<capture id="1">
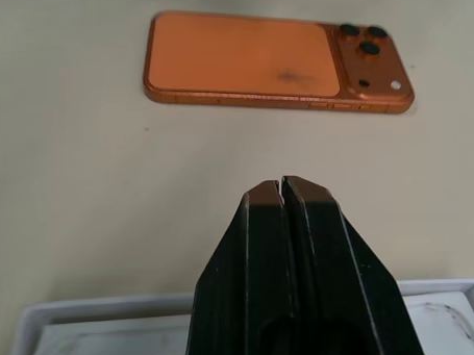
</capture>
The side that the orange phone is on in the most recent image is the right.
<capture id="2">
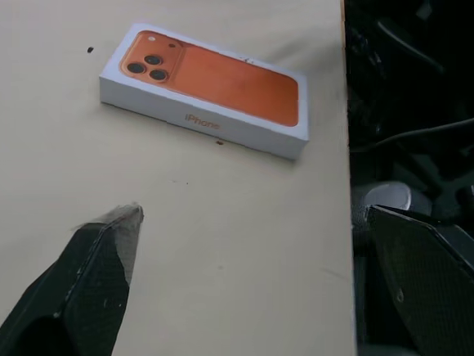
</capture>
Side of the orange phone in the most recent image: left.
